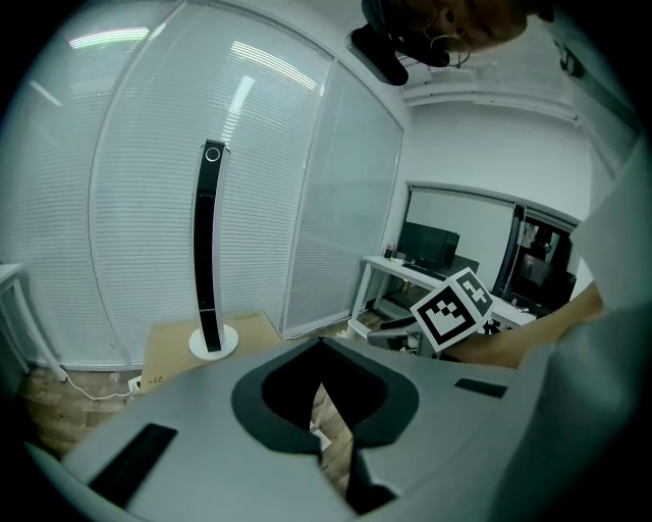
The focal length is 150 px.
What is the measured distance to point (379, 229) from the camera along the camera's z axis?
1658 mm

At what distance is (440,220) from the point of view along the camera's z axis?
1565 millimetres

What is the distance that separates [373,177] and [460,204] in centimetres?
112.0

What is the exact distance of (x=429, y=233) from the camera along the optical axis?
141.4 centimetres

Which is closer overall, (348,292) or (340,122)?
(340,122)

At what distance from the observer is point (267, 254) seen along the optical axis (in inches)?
36.12

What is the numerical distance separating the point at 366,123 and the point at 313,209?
3.161 ft

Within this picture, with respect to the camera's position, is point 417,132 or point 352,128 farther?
point 417,132

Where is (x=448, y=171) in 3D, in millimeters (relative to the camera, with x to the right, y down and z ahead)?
(1427, -1020, 1313)

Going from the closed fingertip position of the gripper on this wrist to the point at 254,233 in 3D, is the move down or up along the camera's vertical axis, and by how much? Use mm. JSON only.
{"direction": "up", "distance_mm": 209}

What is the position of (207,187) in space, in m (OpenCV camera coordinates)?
(-0.361, -0.232, 0.385)

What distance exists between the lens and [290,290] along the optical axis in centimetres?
112.3

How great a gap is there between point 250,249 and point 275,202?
311mm

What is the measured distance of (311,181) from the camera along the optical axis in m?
0.947

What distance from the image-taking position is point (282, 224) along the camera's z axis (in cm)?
92.2

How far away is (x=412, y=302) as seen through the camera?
7.553ft

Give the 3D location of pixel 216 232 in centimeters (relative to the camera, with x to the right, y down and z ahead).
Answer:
(-37.5, -10.0, 47.3)

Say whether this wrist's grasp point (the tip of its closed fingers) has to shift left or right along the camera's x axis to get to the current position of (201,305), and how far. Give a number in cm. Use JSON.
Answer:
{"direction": "left", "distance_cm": 46.3}

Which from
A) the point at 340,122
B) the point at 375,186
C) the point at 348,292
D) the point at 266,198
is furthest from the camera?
the point at 348,292

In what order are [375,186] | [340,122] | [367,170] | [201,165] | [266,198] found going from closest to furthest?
[201,165], [266,198], [340,122], [367,170], [375,186]

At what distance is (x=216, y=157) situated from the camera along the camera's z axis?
369 mm

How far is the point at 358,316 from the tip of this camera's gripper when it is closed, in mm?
1850

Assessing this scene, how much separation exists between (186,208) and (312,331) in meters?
1.350

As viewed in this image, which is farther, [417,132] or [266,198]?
[417,132]

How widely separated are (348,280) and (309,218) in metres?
0.825

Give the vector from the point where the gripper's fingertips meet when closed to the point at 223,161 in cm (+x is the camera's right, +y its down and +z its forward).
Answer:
(-33.4, -38.1, 29.0)

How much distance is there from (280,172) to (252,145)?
0.219 m
